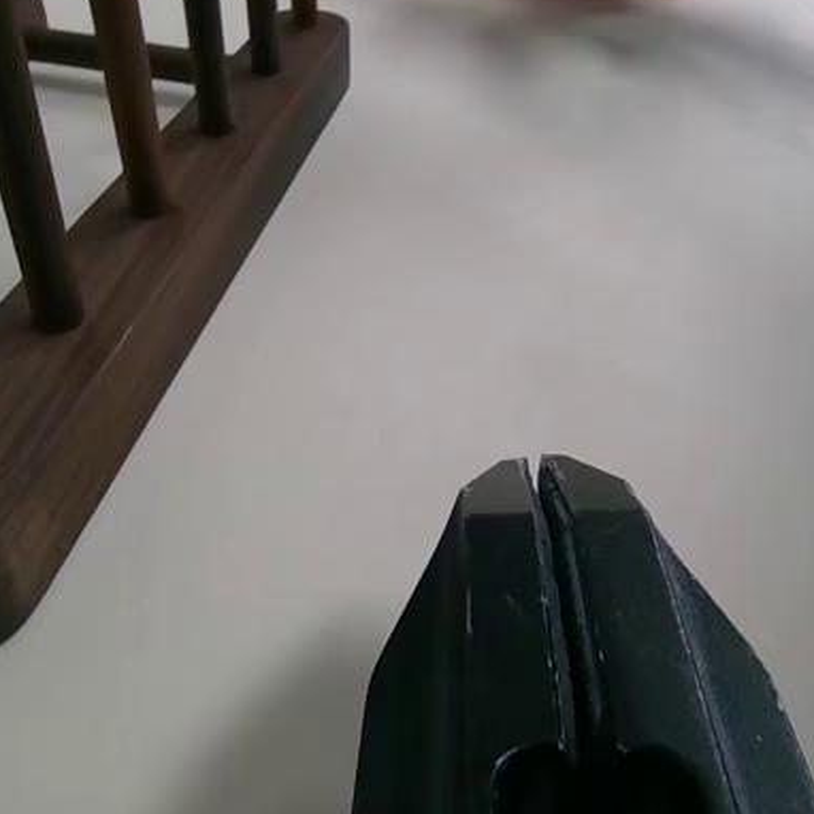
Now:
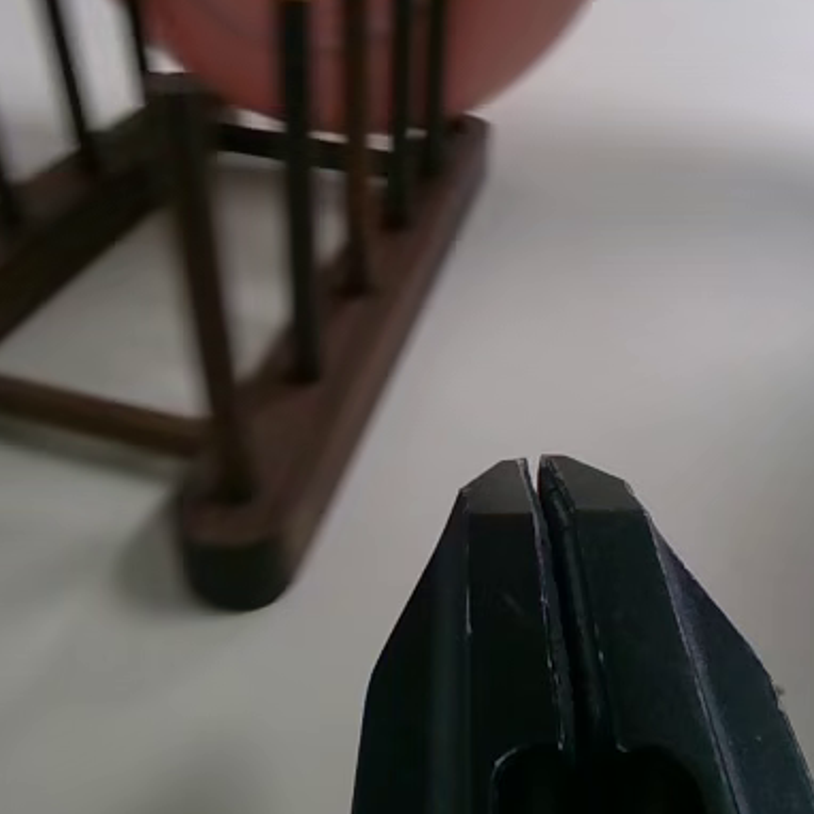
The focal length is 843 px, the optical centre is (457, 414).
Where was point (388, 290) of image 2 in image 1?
[192, 210]
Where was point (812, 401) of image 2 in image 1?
[740, 335]
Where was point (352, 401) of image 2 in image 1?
[121, 354]
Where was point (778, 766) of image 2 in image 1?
on the gripper
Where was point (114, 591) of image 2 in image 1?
out of view
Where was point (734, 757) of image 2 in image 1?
on the gripper
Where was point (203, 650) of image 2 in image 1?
out of view
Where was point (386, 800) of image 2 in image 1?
on the gripper
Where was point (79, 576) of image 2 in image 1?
out of view
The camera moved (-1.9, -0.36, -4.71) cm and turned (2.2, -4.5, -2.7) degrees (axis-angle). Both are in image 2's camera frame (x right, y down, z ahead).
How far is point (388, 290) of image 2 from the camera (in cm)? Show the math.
Same point in image 1: (192, 210)
Lens distortion: small
With the camera's turn undone = (192, 210) rotated by (-2.2, 4.5, 2.7) degrees = (274, 237)
Parallax in x = 274 - 388 = -114 px
Pixels from centre = 274 - 457 = -183 px
Depth = (focal length * move right - pixels from centre * move ahead) / parallax = (843 * (-1.9) - (-183) * (-4.71)) / (-114) = (-1601.7 - 861.93) / (-114) = -2463.63 / (-114) = 21.6 cm
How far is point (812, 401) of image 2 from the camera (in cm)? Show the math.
Same point in image 1: (740, 335)
Lens distortion: small
With the camera's turn undone = (740, 335) rotated by (-2.2, 4.5, 2.7) degrees = (818, 381)
Parallax in y = 381 - 401 = -20 px
Pixels from centre = 381 - 414 = -33 px
Depth = (focal length * move down - pixels from centre * move ahead) / parallax = (843 * (-0.36) - (-33) * (-4.71)) / (-20) = (-303.48 - 155.43) / (-20) = -458.91 / (-20) = 22.9 cm
